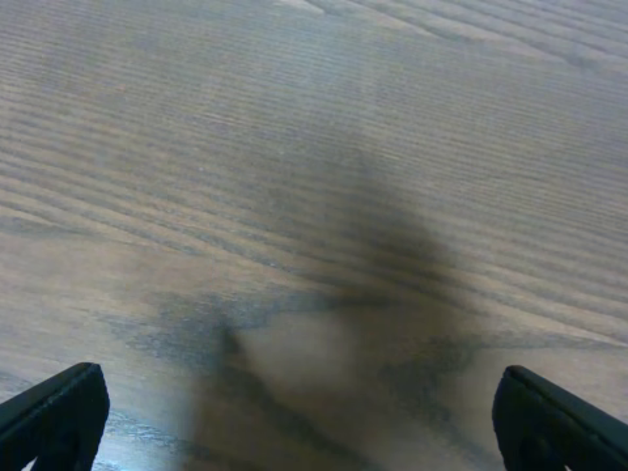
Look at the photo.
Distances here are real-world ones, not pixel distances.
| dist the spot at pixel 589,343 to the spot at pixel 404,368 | 88mm. |
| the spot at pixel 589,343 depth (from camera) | 197mm. |
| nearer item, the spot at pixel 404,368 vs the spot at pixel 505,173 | The spot at pixel 404,368. |
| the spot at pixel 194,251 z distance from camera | 193mm. |
